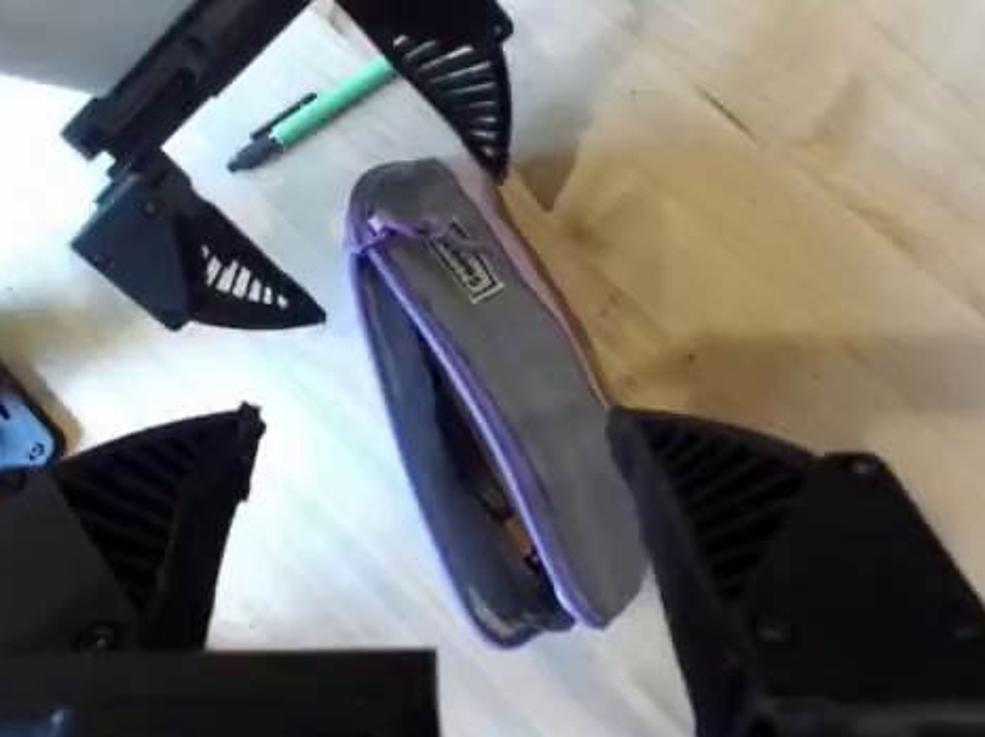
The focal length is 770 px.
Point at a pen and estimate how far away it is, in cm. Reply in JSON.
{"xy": [313, 117], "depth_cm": 41.1}
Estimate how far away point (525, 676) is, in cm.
39.0
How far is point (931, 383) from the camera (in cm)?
33.1
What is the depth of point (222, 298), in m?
0.323
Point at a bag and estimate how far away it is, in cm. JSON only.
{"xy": [482, 402], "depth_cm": 30.0}
